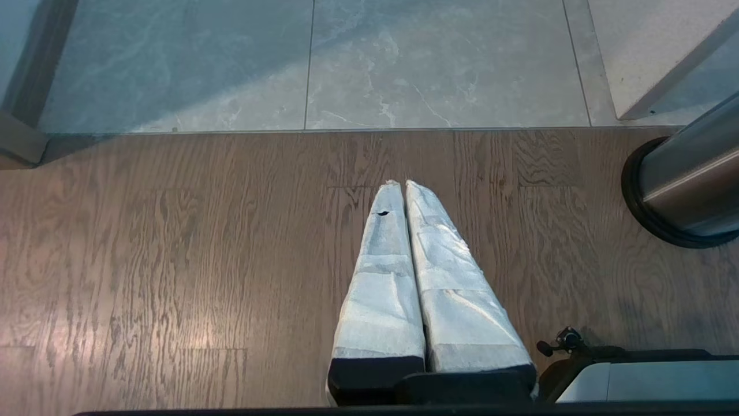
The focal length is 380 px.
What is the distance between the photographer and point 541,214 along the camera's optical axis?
74.1 cm

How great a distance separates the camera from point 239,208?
0.758 meters

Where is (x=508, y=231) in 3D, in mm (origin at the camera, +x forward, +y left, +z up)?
(732, -269, -34)

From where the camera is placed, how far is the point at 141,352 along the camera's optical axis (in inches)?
26.59

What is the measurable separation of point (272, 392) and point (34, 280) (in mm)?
520

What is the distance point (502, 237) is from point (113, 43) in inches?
40.03

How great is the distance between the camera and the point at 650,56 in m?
0.698

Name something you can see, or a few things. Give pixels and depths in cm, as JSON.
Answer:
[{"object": "bin", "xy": [687, 185], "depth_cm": 62.5}]

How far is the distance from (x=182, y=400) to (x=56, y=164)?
0.574 meters

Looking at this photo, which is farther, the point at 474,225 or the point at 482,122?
the point at 482,122

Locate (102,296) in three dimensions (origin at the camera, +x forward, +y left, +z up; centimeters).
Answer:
(70.8, 51.3, -15.5)

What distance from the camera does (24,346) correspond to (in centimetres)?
68.5

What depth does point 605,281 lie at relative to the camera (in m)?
0.695

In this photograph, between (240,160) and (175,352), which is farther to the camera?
(240,160)

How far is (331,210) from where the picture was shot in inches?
29.71

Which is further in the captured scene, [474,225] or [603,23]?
[603,23]

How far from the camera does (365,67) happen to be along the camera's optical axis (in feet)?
2.853

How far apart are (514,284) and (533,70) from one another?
1.631ft
